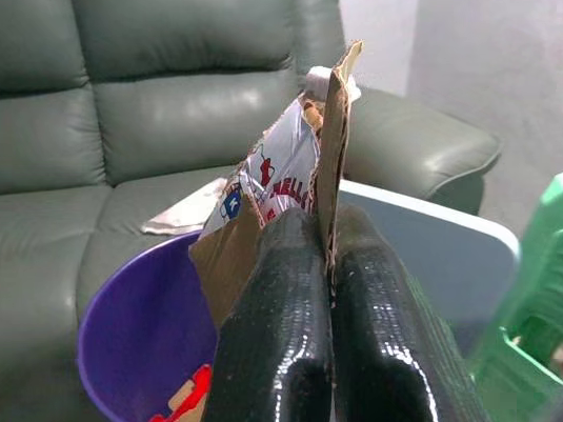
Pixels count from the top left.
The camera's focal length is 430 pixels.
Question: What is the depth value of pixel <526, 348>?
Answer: About 751 mm.

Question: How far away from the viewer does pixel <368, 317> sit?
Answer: About 61 mm.

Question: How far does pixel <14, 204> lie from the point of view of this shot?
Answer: About 953 mm.

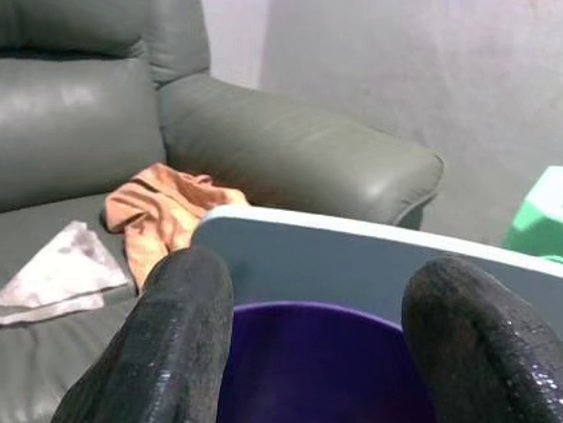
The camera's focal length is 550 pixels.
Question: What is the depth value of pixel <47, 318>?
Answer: About 659 mm.

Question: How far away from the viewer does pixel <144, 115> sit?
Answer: About 1027 mm.

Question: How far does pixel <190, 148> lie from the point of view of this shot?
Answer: About 1016 mm.

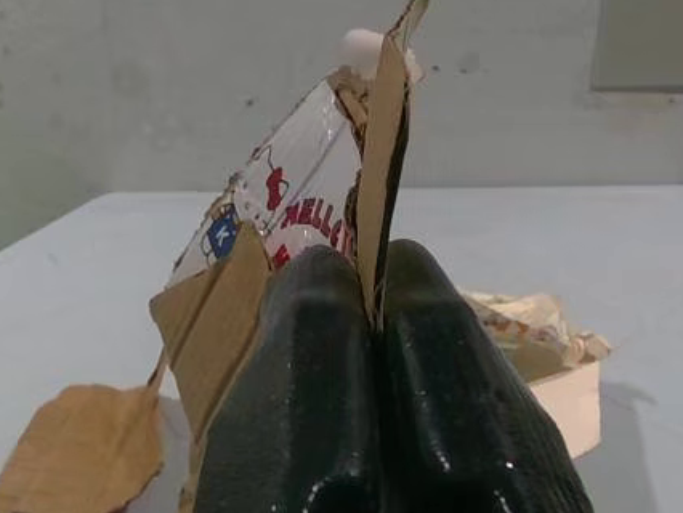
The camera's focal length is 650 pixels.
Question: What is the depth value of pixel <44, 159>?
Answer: About 911 mm.

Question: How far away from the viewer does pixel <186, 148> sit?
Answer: About 894 mm.

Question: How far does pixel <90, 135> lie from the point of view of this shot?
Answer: About 897 mm.

